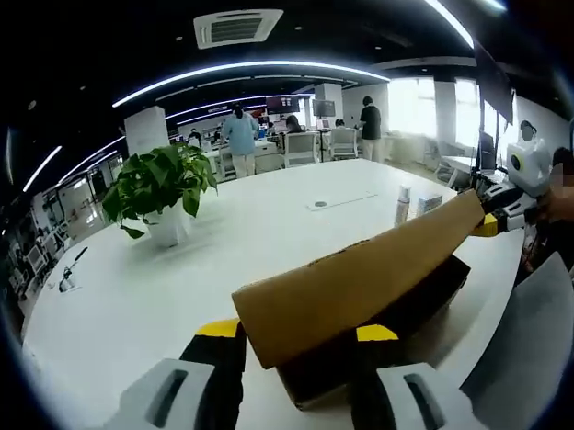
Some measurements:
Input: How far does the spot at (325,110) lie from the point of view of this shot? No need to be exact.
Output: around 334 centimeters
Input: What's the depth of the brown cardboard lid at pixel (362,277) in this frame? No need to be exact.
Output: around 9 centimeters
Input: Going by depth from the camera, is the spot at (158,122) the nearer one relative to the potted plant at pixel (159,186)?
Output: no
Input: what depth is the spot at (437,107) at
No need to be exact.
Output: around 292 centimeters
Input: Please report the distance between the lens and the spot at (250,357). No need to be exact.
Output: around 21 centimeters
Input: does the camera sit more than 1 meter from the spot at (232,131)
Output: yes
